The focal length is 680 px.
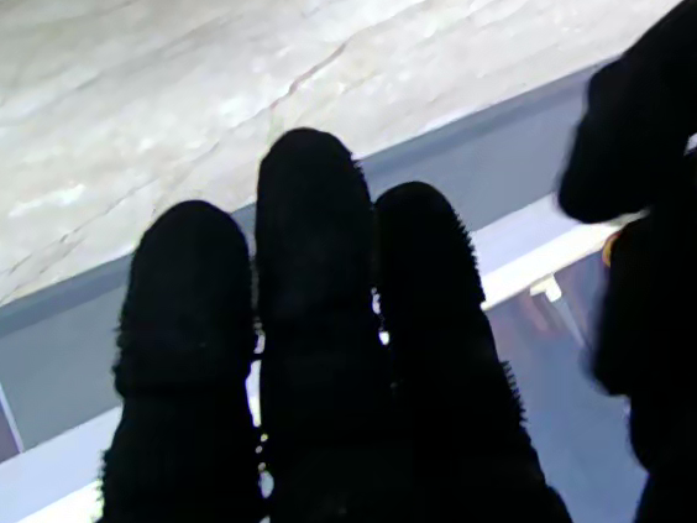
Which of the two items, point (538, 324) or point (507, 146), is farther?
point (507, 146)

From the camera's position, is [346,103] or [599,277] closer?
[346,103]

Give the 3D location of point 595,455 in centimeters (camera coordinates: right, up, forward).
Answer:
(15.8, -12.5, 41.6)

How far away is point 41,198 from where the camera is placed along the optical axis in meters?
0.33

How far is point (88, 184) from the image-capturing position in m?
0.33

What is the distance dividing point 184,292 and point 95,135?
211mm

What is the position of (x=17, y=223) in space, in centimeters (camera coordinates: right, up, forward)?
(-14.4, 1.8, 34.0)

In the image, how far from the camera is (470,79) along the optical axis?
42.4cm

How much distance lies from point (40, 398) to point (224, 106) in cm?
20.9

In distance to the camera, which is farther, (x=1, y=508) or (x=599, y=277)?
(x=599, y=277)

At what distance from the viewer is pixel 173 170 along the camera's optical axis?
361 millimetres

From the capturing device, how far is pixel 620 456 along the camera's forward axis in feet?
1.36

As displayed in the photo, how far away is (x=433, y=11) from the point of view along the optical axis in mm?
314

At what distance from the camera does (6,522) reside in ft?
1.30

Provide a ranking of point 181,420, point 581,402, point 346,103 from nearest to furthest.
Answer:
1. point 181,420
2. point 346,103
3. point 581,402

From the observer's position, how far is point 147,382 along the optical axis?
10.3cm

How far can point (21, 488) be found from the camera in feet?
1.32

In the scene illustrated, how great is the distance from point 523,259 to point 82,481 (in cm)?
29.2

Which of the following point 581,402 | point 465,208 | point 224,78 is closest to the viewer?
point 224,78

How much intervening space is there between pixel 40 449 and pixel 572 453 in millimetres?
304

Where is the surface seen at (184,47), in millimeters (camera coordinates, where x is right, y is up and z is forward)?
(-57, 78, 259)

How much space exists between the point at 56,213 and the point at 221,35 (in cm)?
13.6
